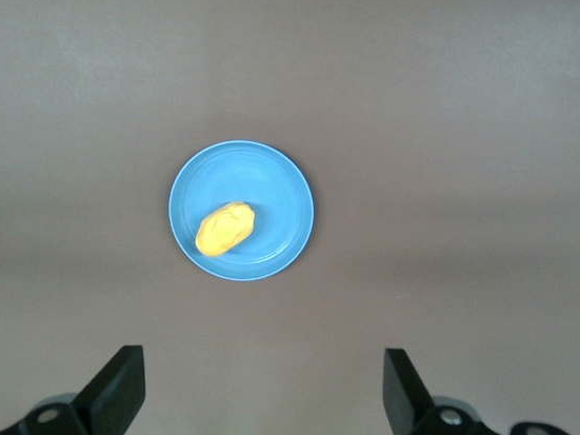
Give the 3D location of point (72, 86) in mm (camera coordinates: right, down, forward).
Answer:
(-295, -177, 547)

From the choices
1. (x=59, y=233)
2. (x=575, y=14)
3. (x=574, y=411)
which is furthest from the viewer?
(x=574, y=411)

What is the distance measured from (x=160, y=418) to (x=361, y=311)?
376mm

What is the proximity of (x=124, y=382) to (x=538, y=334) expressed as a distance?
668 mm

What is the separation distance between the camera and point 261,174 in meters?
0.568

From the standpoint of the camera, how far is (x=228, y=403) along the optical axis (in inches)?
26.17

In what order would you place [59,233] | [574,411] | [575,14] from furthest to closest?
1. [574,411]
2. [59,233]
3. [575,14]

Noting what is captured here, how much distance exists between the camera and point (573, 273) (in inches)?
23.58

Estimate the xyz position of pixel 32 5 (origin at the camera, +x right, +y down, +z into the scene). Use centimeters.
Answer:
(-33.5, -27.5, 52.2)

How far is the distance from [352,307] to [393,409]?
1.609 ft

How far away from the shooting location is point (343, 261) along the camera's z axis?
600mm

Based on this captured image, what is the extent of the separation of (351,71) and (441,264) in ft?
1.007

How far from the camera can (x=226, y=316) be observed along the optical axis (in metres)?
0.626

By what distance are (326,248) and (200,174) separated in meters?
0.208

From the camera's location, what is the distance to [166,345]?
0.640 m

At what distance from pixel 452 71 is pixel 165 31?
15.05 inches

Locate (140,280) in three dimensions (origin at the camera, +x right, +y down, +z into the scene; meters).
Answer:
(-0.224, 0.095, 0.614)

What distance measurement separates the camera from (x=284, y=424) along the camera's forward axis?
0.673 meters

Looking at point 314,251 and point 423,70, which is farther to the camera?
point 314,251

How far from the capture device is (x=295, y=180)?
0.565 metres

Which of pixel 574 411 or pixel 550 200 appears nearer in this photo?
pixel 550 200

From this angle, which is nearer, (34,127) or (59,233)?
(34,127)

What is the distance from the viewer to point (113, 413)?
0.125m
